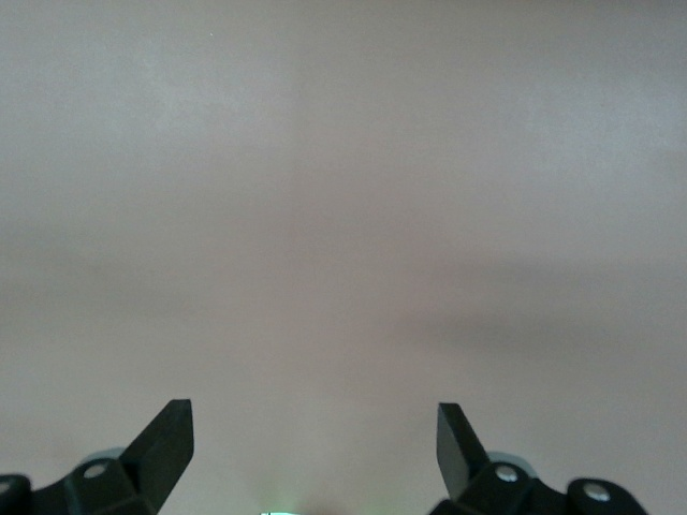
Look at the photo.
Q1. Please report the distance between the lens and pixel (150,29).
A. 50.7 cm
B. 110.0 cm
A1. A

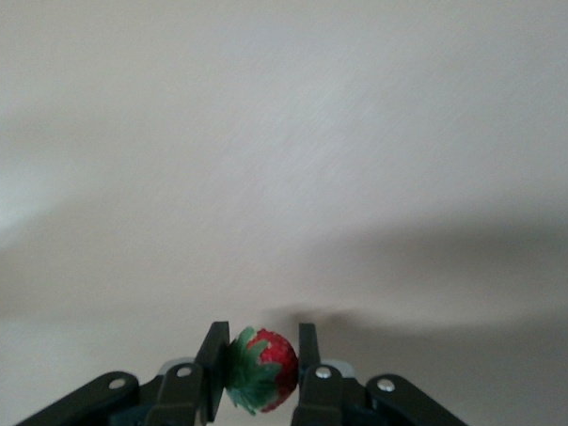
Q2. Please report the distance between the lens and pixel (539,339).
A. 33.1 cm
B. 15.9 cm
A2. B

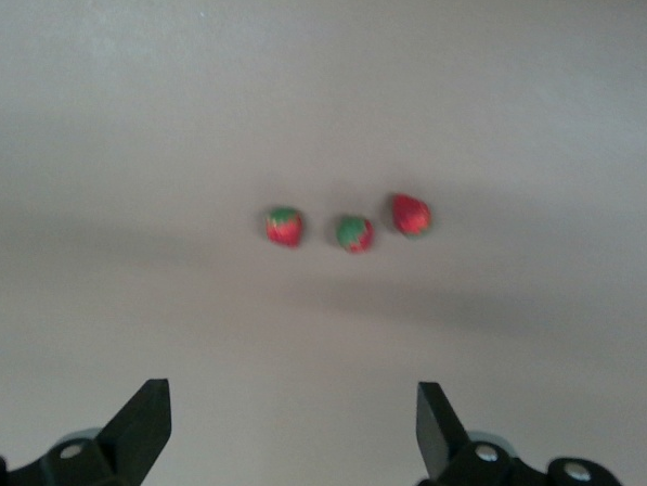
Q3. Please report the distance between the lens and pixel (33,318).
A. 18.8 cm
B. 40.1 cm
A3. B

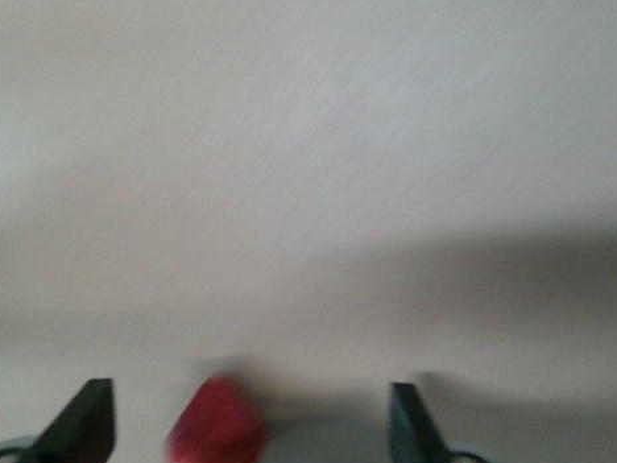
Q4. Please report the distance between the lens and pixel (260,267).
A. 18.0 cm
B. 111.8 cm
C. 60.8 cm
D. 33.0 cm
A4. A

